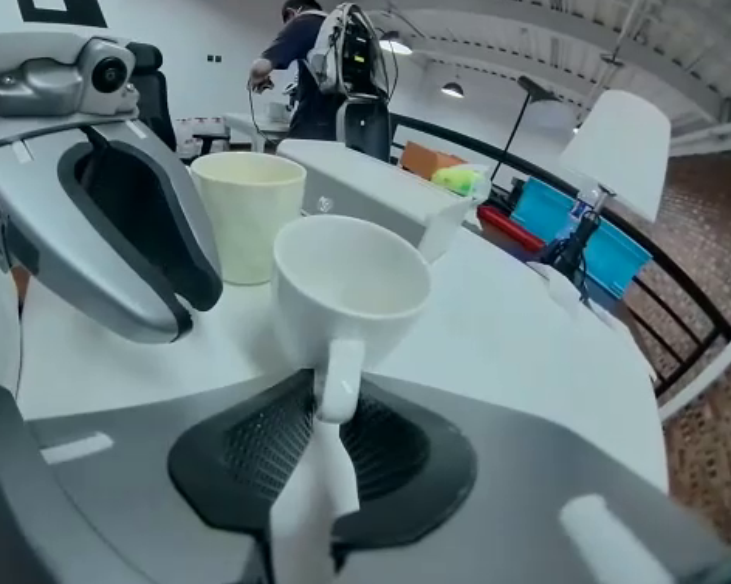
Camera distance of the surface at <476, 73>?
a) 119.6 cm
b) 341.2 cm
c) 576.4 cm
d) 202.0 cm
b
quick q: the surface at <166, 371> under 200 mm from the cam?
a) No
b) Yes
b
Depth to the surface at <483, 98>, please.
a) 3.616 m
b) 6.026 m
a
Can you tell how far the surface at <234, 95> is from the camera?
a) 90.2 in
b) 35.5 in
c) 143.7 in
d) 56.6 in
a
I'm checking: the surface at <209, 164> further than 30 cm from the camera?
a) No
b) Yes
a
